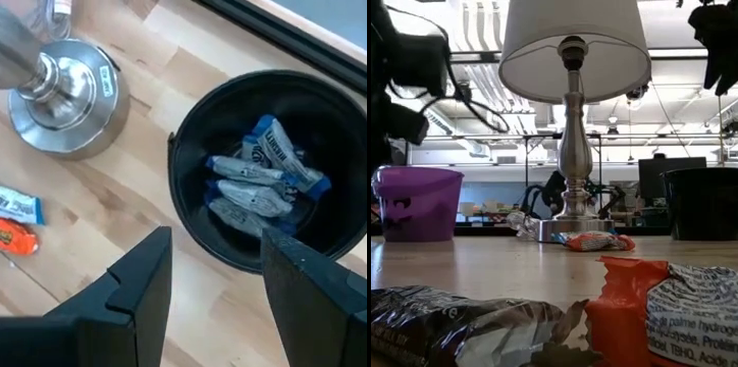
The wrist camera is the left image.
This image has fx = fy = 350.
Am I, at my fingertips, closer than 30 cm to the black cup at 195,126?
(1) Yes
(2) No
1
